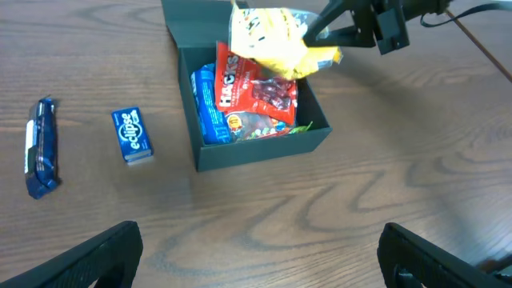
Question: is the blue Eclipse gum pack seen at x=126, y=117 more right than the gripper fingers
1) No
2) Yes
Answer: 1) No

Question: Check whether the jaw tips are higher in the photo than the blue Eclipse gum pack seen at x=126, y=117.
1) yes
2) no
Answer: 2) no

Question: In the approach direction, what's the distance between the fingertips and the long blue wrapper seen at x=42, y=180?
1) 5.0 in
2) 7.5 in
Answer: 2) 7.5 in

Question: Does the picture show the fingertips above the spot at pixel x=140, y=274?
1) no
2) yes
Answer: 2) yes

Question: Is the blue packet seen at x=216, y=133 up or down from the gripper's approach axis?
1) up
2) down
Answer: 2) down

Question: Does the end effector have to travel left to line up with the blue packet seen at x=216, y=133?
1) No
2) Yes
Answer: 2) Yes

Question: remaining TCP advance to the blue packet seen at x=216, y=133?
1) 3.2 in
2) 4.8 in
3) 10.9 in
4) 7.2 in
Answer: 3) 10.9 in

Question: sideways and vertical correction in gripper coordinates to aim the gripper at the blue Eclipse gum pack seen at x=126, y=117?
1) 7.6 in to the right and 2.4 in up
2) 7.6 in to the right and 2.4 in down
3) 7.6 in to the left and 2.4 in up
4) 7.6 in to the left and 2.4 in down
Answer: 4) 7.6 in to the left and 2.4 in down

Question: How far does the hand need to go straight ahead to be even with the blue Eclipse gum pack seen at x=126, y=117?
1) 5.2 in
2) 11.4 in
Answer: 2) 11.4 in

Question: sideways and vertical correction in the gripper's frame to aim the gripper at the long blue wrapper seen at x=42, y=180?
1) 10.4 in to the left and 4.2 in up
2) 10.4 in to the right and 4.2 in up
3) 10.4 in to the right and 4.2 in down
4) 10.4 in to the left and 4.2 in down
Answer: 4) 10.4 in to the left and 4.2 in down

